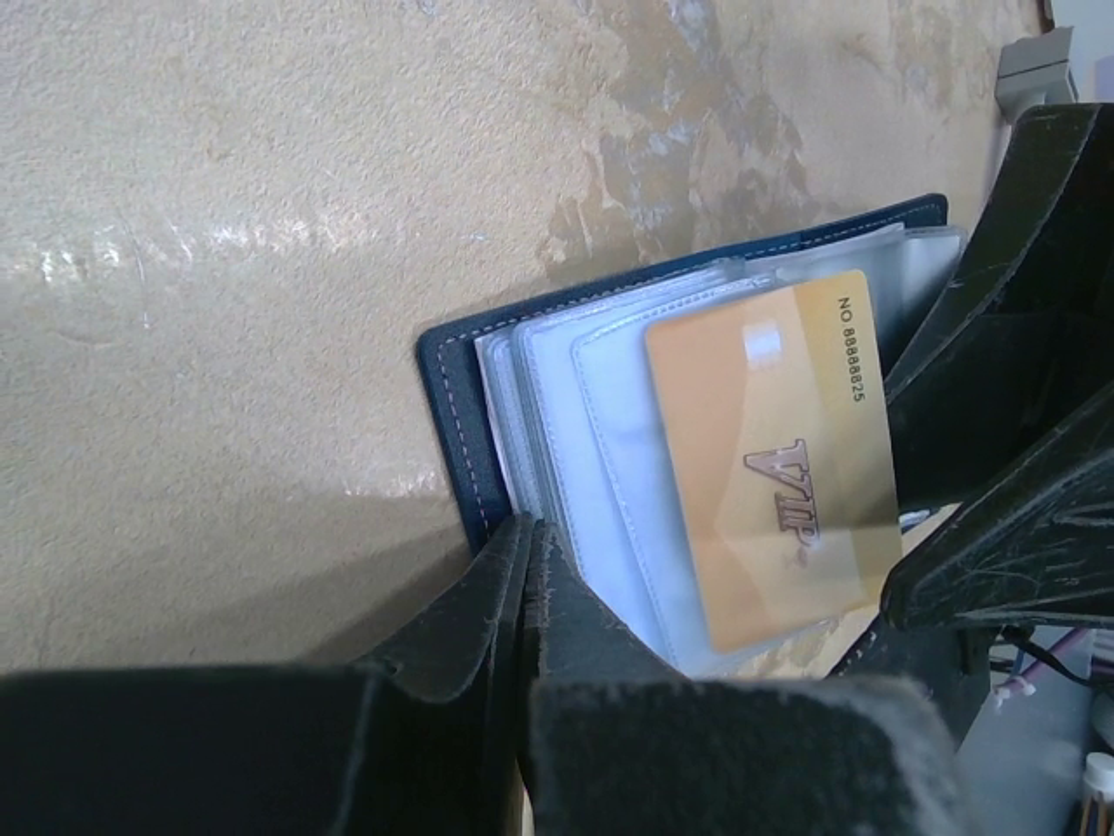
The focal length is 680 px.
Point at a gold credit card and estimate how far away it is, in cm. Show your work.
Location: (768, 382)
Opposite edges: (678, 485), (887, 439)
Size in the image = √((887 - 678)² + (485 - 439)²) = 214 px
Actual size ≈ 5.0 cm
Distance = focal length × actual size / size in the image = 680 × 5.0 / 214 = 15.9 cm
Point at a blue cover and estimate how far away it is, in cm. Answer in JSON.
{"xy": [446, 352], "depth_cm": 13.6}
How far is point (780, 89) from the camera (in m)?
0.217
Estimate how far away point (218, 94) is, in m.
0.106
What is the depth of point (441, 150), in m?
0.134
